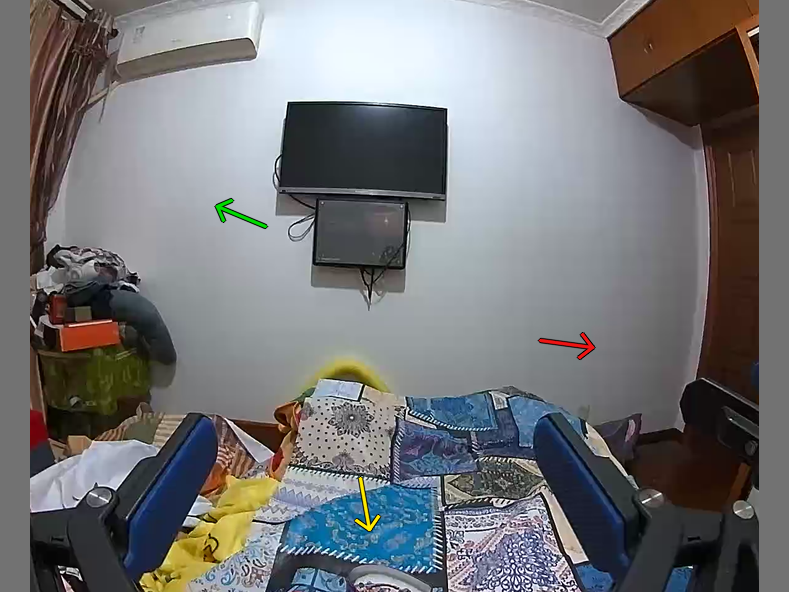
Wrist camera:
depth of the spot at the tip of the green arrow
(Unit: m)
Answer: 1.62
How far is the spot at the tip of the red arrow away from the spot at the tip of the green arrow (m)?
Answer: 2.00
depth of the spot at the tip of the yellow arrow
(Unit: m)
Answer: 0.48
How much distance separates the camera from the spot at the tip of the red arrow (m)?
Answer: 1.79
